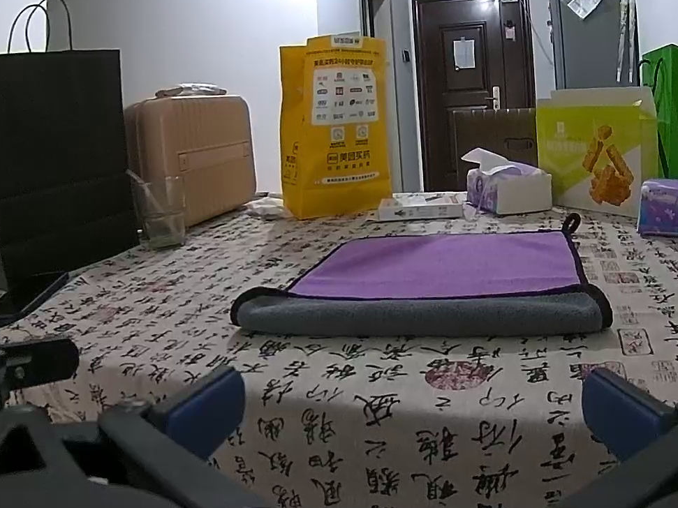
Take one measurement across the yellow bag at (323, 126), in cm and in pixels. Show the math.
Physical size: about 18.4 cm
Edges: (280, 128), (385, 124)
Size in pixels = sqrt((385 - 280)^2 + (128 - 124)^2) = 105 px
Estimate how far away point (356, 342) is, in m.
0.379
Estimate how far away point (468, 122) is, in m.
1.537
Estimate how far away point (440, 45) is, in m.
4.888
